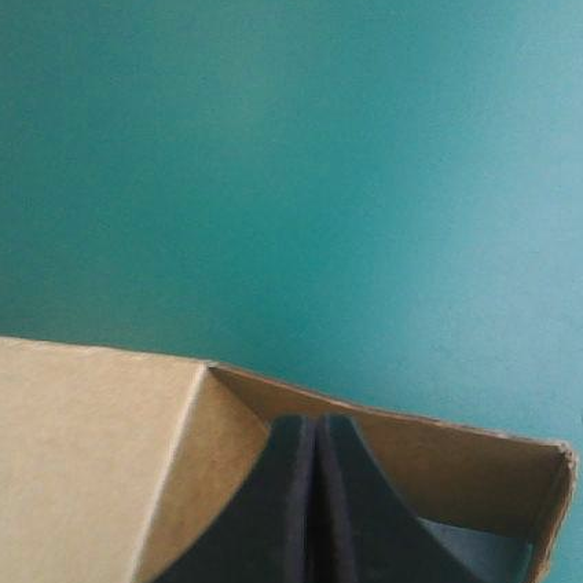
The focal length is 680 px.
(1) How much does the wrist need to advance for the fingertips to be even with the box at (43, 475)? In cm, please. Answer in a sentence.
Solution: Along the tool axis, the box at (43, 475) sits beyond the tool tip by 5.1 centimeters.
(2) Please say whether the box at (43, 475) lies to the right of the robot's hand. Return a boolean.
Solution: false
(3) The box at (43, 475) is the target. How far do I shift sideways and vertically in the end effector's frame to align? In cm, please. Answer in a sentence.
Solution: It's 7.2 centimeters to the left and 4.0 centimeters down in the gripper's frame.
